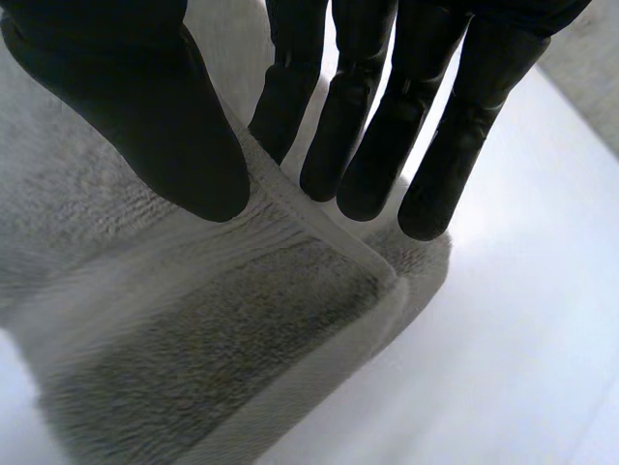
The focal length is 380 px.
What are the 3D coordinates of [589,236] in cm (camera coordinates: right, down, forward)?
(33.3, 0.9, 44.3)

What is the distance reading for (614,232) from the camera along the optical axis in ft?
1.512

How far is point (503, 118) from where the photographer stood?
0.483 metres

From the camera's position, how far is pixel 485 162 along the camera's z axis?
1.453 feet

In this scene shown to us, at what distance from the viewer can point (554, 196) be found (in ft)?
1.499

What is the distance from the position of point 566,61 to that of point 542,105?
8.4cm

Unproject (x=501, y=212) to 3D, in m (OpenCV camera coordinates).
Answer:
(0.217, -0.019, 0.422)

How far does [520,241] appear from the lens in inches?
16.24

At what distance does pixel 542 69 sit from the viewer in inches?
22.40

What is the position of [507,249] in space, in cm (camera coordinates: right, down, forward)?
(21.4, 2.1, 40.3)

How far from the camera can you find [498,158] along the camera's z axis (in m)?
0.453

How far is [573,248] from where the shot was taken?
427 mm

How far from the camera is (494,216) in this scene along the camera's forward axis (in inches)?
16.41
